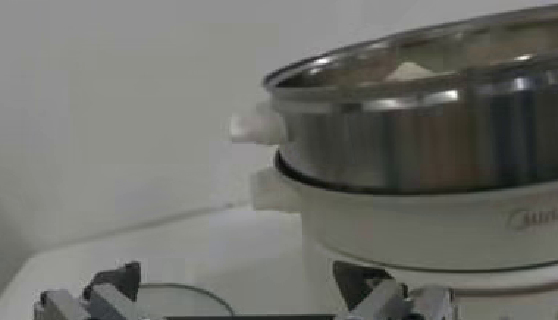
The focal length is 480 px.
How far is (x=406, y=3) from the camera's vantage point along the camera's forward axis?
723 millimetres

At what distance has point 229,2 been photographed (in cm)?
68.6

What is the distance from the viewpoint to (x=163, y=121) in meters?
0.716

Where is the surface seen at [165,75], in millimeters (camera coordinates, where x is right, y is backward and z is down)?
(-170, -699, -125)

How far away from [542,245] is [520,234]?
1.6 cm

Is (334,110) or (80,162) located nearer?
(334,110)

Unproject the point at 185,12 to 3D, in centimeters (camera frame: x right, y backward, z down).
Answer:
(-13.5, -68.0, -21.2)

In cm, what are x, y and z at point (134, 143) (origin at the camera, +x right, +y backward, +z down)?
(-22.3, -71.8, -2.6)

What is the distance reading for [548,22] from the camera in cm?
47.5

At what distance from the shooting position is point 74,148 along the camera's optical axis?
2.318ft

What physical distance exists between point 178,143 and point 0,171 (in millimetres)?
282

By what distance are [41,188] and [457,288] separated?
24.52 inches

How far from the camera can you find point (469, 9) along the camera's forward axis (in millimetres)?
739

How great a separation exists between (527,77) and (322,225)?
17.0 cm

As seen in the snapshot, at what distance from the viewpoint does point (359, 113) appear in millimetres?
308

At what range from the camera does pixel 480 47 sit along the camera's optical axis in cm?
50.9

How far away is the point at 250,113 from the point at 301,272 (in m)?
0.215

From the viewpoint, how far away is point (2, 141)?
0.686m

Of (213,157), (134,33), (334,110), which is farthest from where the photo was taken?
(213,157)

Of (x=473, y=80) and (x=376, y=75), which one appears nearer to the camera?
(x=473, y=80)

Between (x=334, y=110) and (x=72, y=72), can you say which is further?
(x=72, y=72)

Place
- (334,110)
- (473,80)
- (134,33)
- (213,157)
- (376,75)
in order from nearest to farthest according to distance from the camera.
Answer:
(473,80), (334,110), (376,75), (134,33), (213,157)

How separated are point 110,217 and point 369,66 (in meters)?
0.463
